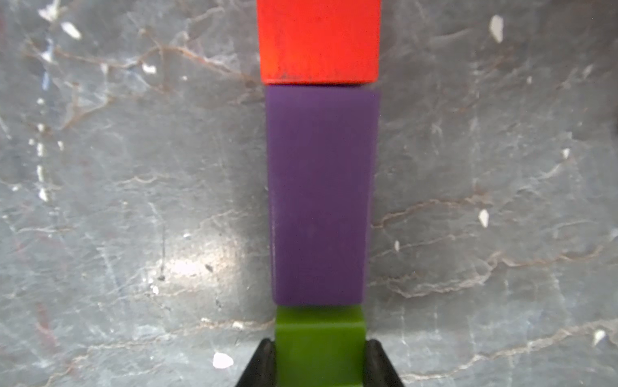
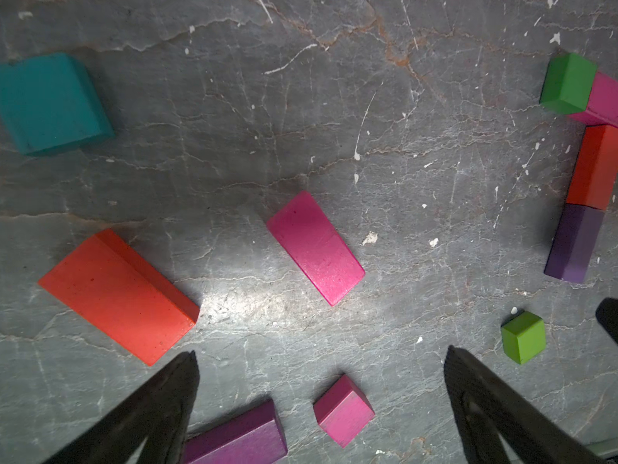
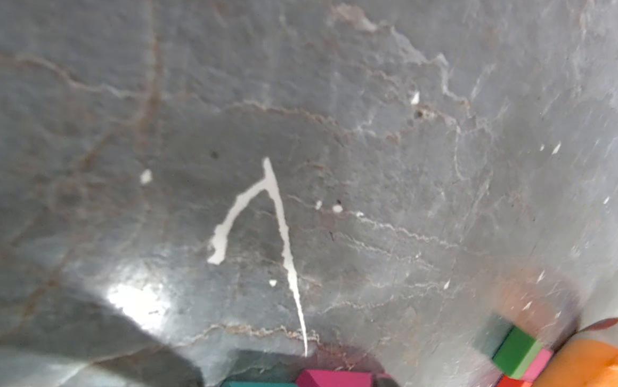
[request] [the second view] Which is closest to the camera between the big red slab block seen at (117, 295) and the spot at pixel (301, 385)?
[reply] The big red slab block seen at (117, 295)
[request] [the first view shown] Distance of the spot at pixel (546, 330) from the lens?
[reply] 0.107 metres
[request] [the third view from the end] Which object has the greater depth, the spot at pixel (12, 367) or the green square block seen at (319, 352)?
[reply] The spot at pixel (12, 367)
